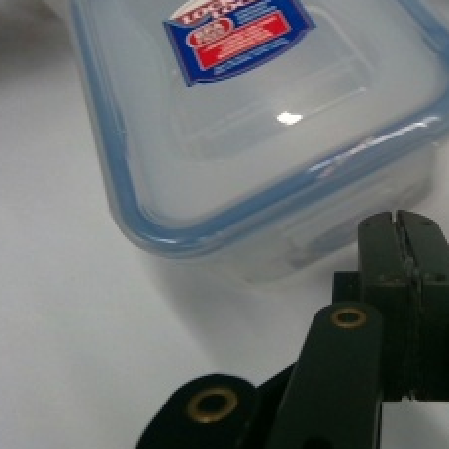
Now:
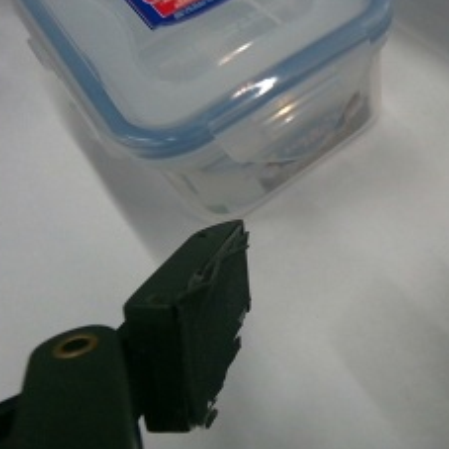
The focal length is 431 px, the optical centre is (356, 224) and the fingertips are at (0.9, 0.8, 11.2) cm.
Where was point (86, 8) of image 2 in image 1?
[128, 41]
